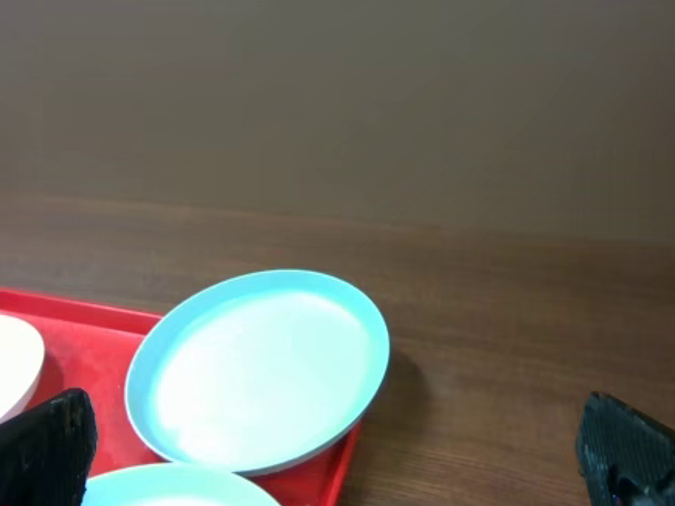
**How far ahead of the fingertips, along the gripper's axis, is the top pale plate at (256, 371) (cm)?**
22.4 centimetres.

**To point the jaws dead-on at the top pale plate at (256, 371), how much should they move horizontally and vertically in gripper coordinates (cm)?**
Left 6.1 centimetres, down 18.0 centimetres.

